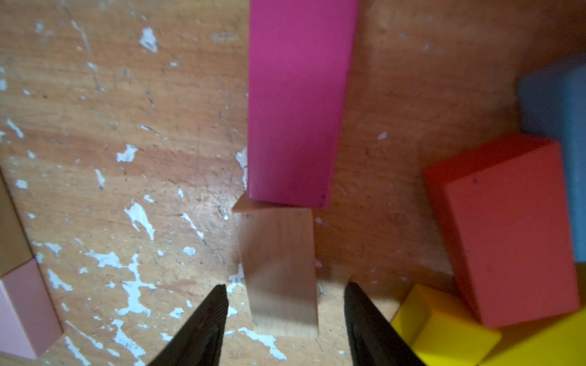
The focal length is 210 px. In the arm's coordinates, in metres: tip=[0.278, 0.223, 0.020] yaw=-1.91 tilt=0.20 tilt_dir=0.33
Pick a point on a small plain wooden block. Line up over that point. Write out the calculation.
Small plain wooden block: pixel (278, 270)
Going straight down, the gripper lands at: (288, 295)
Offset right in the image ≈ -0.003 m
Offset up in the image ≈ 0.020 m
Image right, in the arm's axes = (cos(yaw), sin(yaw)) = (cos(-1.91), sin(-1.91)) = (-0.333, -0.943)
Image up, in the arm's axes = (-sin(yaw), cos(yaw)) = (0.943, -0.333)
Move = offset right * image right + offset up * image up = -0.003 * (-0.333, -0.943) + 0.020 * (0.943, -0.333) = (0.020, -0.004) m
Goal = tip + move = (0.278, 0.223) + (0.020, -0.004) = (0.298, 0.219) m
Length of the move = sqrt(0.020^2 + (-0.004)^2) = 0.02040 m
Already lined up (within 0.02 m)? 0.02040 >= 0.02, so no
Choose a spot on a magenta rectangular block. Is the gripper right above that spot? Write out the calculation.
Magenta rectangular block: pixel (297, 101)
Going straight down, the gripper lands at: (288, 295)
Offset right in the image ≈ 0.003 m
Offset up in the image ≈ 0.078 m
Image right, in the arm's axes = (cos(yaw), sin(yaw)) = (cos(-1.91), sin(-1.91)) = (-0.333, -0.943)
Image up, in the arm's axes = (-sin(yaw), cos(yaw)) = (0.943, -0.333)
Move = offset right * image right + offset up * image up = 0.003 * (-0.333, -0.943) + 0.078 * (0.943, -0.333) = (0.073, -0.029) m
Goal = tip + move = (0.278, 0.223) + (0.073, -0.029) = (0.351, 0.194) m
Length of the move = sqrt(0.073^2 + (-0.029)^2) = 0.079 m
Lined up (within 0.02 m)? 0.079 >= 0.02, so no
